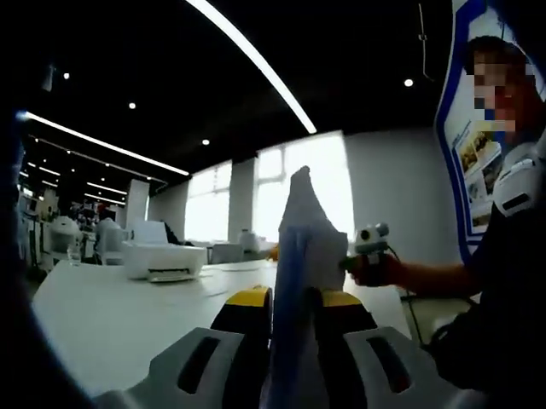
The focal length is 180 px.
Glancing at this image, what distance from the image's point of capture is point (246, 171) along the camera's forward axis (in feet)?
11.401

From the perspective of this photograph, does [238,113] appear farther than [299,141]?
No

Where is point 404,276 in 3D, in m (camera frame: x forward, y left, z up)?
(0.355, -0.288, -0.178)

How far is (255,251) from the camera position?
8.009 ft

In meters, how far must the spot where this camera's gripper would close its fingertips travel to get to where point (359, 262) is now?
0.264

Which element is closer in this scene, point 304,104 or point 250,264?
point 250,264

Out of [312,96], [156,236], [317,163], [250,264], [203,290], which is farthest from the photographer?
[317,163]

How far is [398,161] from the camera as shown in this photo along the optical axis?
7.410 feet

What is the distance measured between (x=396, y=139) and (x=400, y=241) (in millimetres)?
1556

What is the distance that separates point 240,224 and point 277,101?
2.233 meters

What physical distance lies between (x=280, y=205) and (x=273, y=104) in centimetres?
165.7

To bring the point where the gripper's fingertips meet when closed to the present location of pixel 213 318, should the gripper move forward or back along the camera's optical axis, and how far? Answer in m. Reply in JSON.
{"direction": "forward", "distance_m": 0.214}

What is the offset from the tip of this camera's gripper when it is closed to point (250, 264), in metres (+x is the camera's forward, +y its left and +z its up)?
(1.258, 0.312, -0.433)

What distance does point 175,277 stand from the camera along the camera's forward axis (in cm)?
60.2

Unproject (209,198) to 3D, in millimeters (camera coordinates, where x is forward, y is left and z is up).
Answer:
(3895, 1853, 141)

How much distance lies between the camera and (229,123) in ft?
9.138

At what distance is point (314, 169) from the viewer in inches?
113.46

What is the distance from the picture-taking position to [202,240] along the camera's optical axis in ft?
12.170

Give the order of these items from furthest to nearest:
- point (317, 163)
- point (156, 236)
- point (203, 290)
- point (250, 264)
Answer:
1. point (317, 163)
2. point (250, 264)
3. point (156, 236)
4. point (203, 290)

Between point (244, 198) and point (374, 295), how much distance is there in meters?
3.105

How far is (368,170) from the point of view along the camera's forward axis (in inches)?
97.15

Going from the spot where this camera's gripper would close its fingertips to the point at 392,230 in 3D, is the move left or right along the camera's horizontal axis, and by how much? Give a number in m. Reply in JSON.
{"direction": "right", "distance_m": 1.403}

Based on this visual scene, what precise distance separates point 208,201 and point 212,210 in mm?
290

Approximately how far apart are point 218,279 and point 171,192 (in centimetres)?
524.5

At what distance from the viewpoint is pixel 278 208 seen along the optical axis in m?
3.034

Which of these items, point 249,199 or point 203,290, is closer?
point 203,290

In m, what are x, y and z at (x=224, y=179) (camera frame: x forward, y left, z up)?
(3.789, 1.428, 0.570)
